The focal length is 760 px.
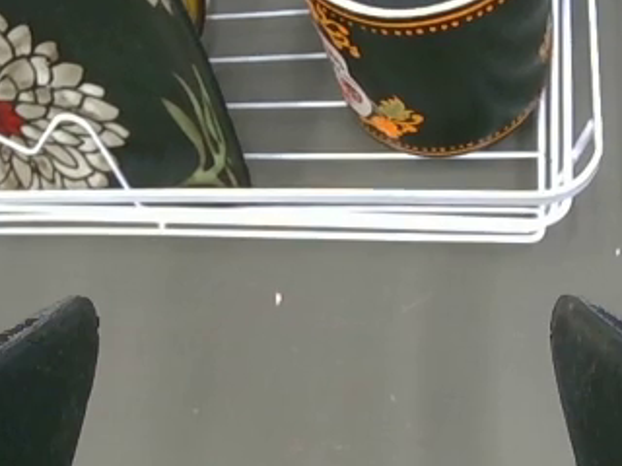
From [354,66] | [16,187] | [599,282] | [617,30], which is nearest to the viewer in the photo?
[354,66]

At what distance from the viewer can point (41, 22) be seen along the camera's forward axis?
1.120 ft

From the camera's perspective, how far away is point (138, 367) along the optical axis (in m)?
0.406

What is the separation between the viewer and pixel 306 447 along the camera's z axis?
1.206 ft

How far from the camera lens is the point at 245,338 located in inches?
15.54

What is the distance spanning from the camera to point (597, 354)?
0.123 metres

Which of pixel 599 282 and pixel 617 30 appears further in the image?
pixel 617 30

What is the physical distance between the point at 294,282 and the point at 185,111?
0.104 meters

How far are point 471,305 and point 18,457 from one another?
11.02 inches

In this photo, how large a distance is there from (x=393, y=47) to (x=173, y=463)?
0.755ft

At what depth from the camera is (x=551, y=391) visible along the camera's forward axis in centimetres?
34.4

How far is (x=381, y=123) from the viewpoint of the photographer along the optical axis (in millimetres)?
361

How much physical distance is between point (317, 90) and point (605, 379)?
0.323 m

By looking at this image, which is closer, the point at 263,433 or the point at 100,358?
the point at 263,433

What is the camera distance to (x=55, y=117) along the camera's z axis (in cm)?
39.0

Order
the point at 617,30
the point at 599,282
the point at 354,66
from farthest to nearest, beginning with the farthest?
the point at 617,30 > the point at 599,282 > the point at 354,66

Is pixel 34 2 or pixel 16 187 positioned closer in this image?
pixel 34 2

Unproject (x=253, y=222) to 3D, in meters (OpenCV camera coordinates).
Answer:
(-0.030, -0.006, 0.409)

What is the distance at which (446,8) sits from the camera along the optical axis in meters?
0.270

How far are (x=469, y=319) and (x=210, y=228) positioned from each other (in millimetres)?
149

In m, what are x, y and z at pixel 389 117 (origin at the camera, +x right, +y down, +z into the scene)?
(0.037, -0.054, 0.349)

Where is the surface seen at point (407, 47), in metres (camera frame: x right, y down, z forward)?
(0.037, -0.071, 0.289)

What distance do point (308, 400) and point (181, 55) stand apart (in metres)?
0.174
